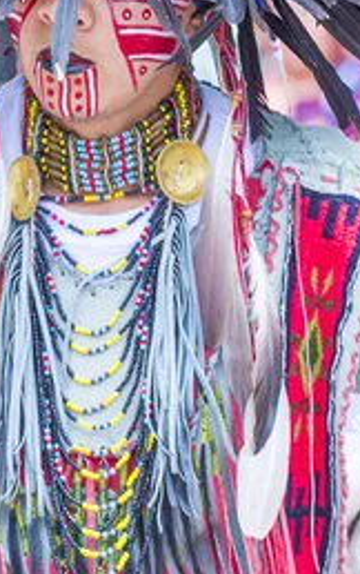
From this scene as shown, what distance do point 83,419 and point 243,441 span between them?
6.8 inches

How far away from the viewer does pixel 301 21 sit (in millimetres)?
4331

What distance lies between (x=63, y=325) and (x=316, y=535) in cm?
36

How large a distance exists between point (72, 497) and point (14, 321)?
202mm

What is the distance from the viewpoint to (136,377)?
4.31 metres

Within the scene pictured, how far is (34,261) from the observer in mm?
4379

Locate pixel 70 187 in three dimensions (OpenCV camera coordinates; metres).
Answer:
(-0.12, -0.11, 4.45)

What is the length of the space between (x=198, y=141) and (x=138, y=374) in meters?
0.31

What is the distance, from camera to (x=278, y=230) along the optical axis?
437 cm

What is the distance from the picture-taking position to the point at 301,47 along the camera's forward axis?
430 cm

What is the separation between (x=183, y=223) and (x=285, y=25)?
10.0 inches

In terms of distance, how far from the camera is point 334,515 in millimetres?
4394

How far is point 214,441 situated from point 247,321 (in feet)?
0.49

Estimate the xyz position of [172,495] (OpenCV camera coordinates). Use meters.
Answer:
(-0.01, 0.22, 4.27)

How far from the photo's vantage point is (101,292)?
172 inches

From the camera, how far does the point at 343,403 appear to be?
432 cm

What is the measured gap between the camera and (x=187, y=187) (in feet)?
14.4

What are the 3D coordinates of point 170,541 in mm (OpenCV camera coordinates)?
(-11, 270, 4318)
